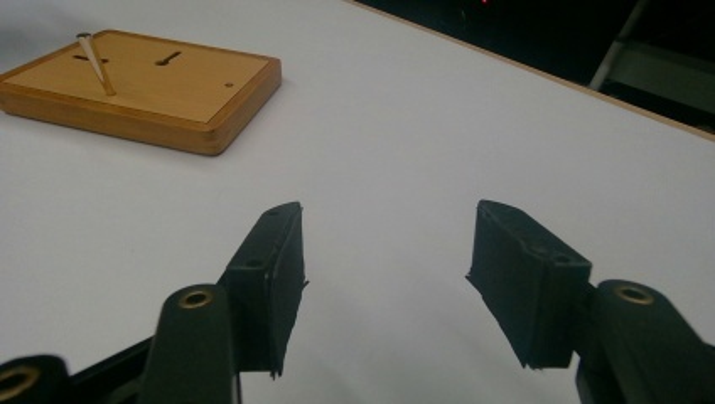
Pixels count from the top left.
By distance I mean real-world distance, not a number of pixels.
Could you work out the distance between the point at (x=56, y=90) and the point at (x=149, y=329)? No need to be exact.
~20 cm
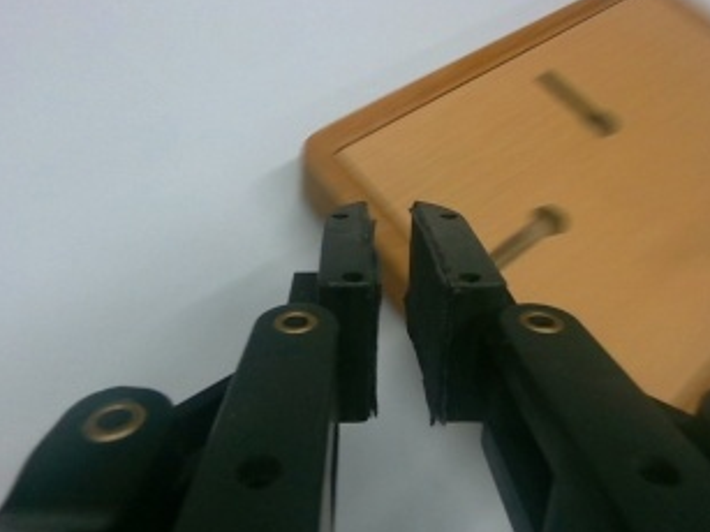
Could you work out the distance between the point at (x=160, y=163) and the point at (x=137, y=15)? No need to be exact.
~7 cm
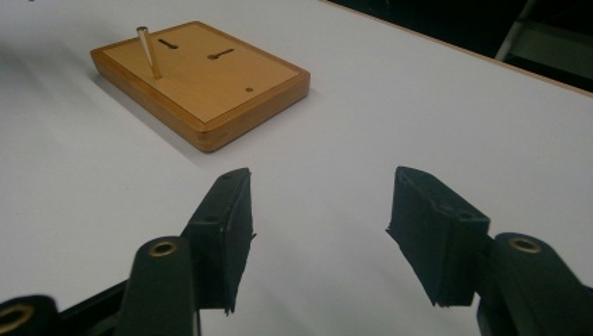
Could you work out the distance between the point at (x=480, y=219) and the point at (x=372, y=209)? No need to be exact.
~13 cm
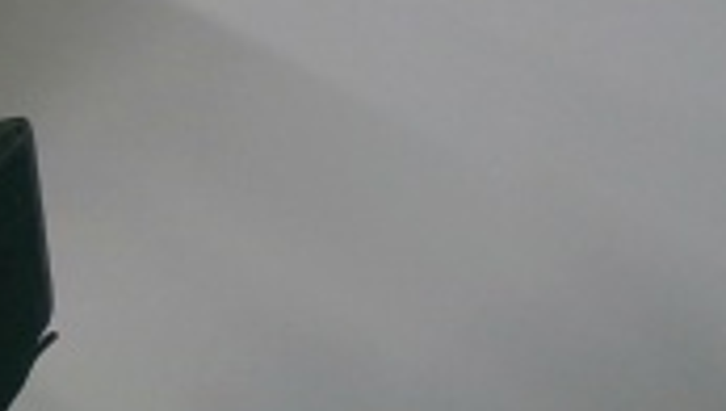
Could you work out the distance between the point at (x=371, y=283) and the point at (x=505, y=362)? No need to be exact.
~3 cm
